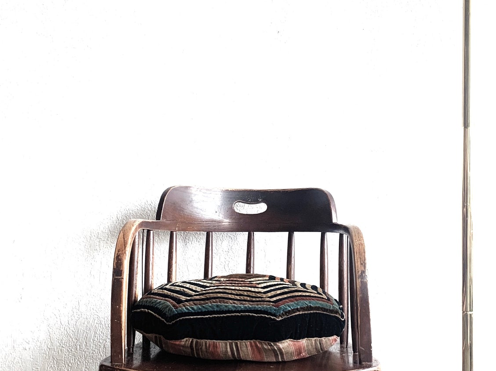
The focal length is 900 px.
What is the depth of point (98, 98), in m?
2.289
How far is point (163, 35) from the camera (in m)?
2.293
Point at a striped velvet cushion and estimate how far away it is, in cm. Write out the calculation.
Location: (240, 318)
Edges: (131, 316), (342, 321)
Size in the image = √((342 - 131)² + (321 - 316)²) = 211 px
Actual size ≈ 40.0 cm
Distance from the camera = focal length · actual size / size in the image = 900 · 40.0 / 211 = 170.6 cm
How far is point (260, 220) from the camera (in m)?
2.131
